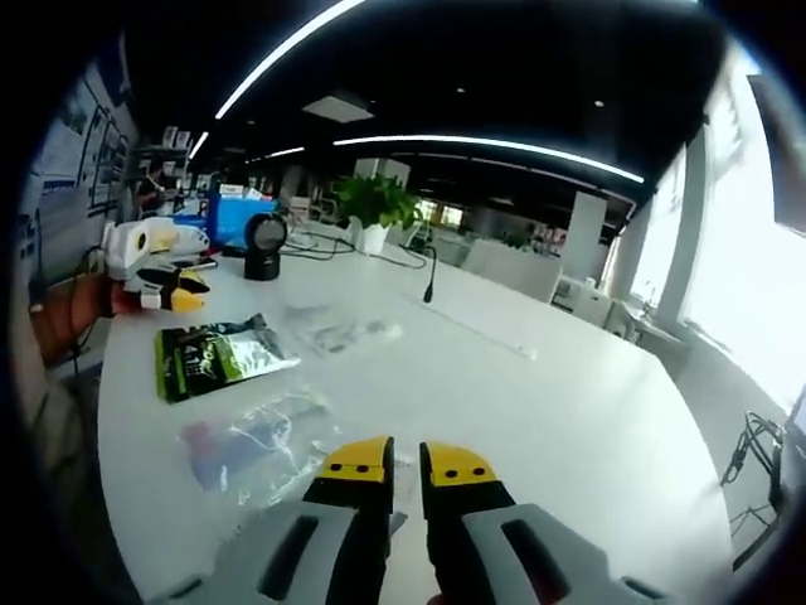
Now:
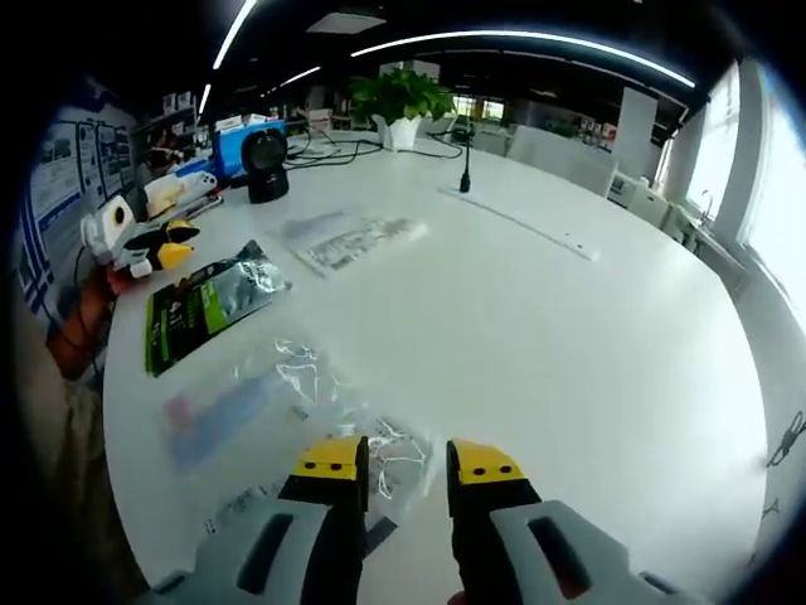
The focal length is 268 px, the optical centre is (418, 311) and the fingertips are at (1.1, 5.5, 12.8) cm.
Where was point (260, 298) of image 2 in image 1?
[273, 363]
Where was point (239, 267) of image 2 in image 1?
[251, 334]
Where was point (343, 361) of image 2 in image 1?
[342, 424]
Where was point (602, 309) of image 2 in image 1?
[540, 394]
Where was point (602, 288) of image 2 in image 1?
[540, 379]
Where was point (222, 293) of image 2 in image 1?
[237, 351]
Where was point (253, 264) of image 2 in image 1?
[263, 334]
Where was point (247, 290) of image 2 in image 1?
[261, 355]
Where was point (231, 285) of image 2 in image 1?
[245, 347]
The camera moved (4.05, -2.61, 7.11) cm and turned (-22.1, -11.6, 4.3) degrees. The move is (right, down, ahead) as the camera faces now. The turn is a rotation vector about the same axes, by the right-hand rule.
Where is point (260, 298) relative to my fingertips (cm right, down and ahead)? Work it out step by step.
Same point in image 1: (273, 363)
Lens distortion: large, but it has little effect on this depth
Without the rotation = (273, 363) rotated by (22.1, 11.6, -4.3) degrees = (338, 266)
Shift in x = 338 − 260 = 78 px
Pixels from centre = 338 − 418 = -80 px
Depth = (focal length × move right − pixels from centre × move ahead) ÷ shift = (268 × 4.05 − (-80) × 7.11) ÷ 78 = (1085.4 − (-568.8)) ÷ 78 = 1654.2 ÷ 78 = 21.2 cm
Right of the camera ≈ -14.3 cm
Down from the camera ≈ -1.2 cm
Offset = (right, down, depth) − fingertips = (-14.3, -1.2, 21.2) − (1.1, 5.5, 12.8) = (-15.4, -6.7, 8.4) cm
Would the fingertips close on that exact spot? no
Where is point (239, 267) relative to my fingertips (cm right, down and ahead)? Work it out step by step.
Same point in image 1: (251, 334)
Lens distortion: too large to triangulate
Estimated depth ≈ 23.0 cm
Right of the camera ≈ -18.5 cm
Down from the camera ≈ -4.5 cm
Offset = (right, down, depth) − fingertips = (-18.5, -4.5, 23.0) − (1.1, 5.5, 12.8) = (-19.6, -10.0, 10.2) cm
Would the fingertips close on that exact spot? no
